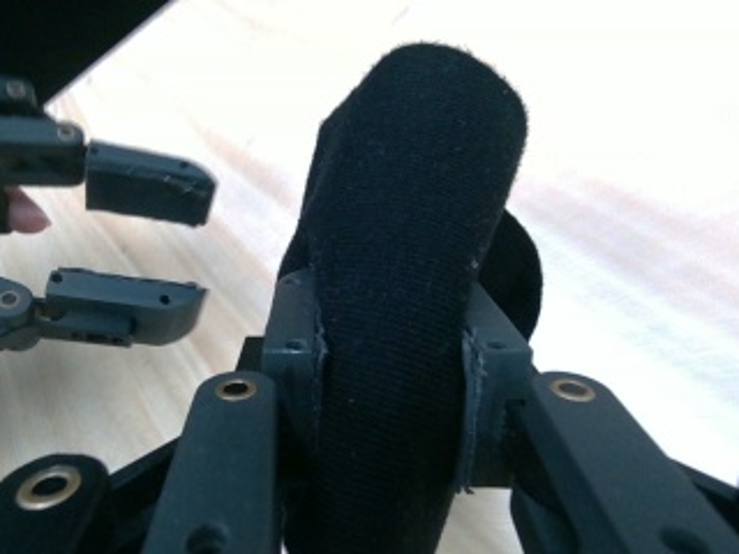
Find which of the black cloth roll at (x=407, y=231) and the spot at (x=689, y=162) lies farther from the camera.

the spot at (x=689, y=162)

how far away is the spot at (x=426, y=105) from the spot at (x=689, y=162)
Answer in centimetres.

14.2 centimetres

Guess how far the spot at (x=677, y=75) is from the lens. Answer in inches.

7.8 inches

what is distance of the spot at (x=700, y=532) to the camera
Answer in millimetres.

51 millimetres

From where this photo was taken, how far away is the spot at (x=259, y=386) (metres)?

0.071 metres

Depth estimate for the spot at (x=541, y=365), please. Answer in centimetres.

15.9 centimetres

